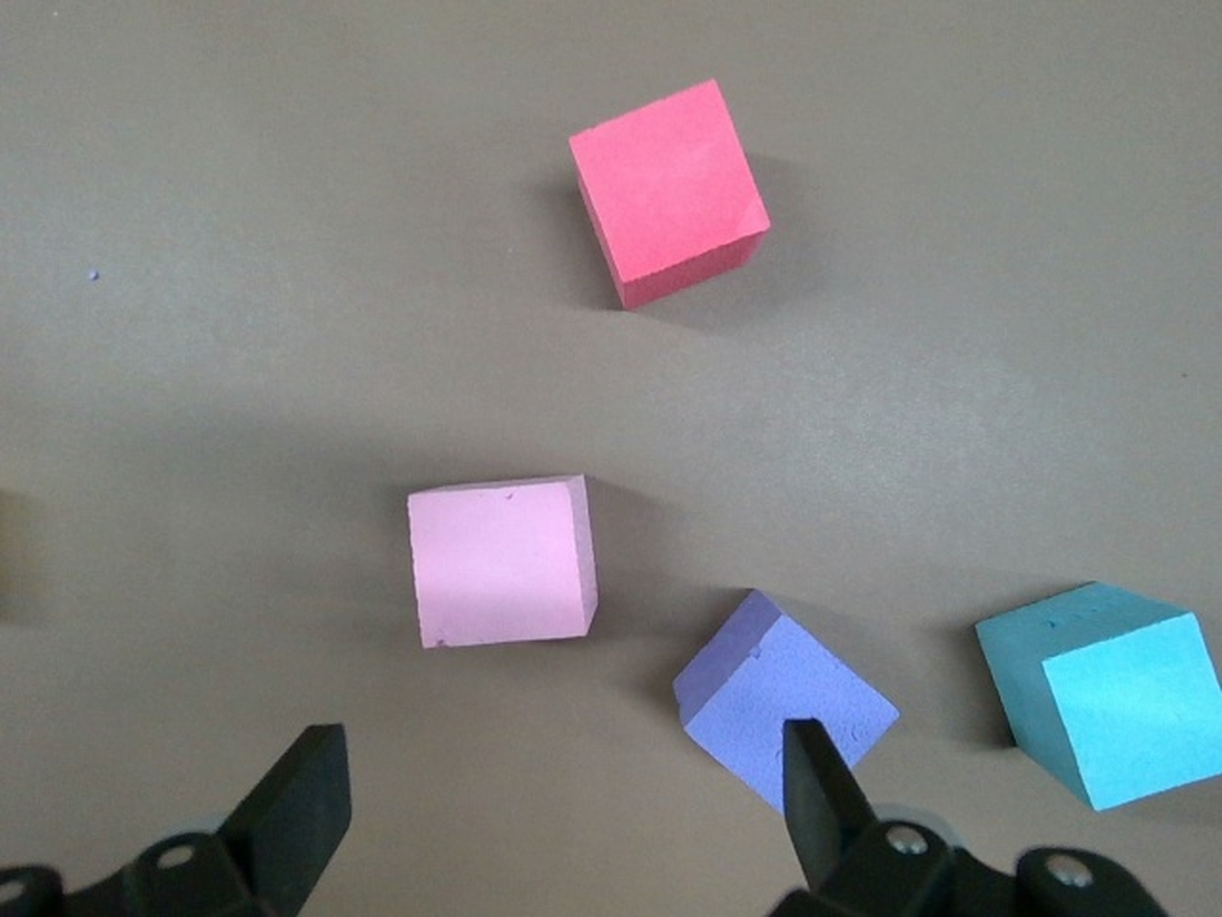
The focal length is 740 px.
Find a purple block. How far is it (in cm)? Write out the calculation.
Pixel: (781, 698)
Opposite edges: (726, 767), (827, 650)
Size in the image = √((827 − 726)² + (767 − 650)²) = 155 px
True size ≈ 5.8 cm
Depth = focal length × true size / size in the image = 740 × 5.8 / 155 = 27.7 cm
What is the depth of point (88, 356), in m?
0.345
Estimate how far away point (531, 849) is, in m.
0.340
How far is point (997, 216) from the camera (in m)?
0.327
